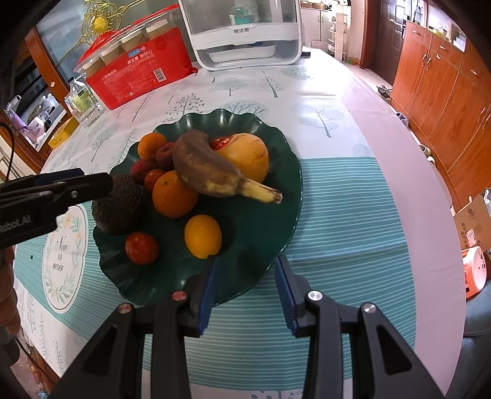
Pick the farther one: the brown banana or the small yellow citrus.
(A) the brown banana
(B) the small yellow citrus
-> B
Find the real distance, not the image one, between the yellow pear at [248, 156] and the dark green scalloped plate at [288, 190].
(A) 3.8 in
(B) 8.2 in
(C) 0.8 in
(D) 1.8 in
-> D
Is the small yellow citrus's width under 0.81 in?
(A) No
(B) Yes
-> A
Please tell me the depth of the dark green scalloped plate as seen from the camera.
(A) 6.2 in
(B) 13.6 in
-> A
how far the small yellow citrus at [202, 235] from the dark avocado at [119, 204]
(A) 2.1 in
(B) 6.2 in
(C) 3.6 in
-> C
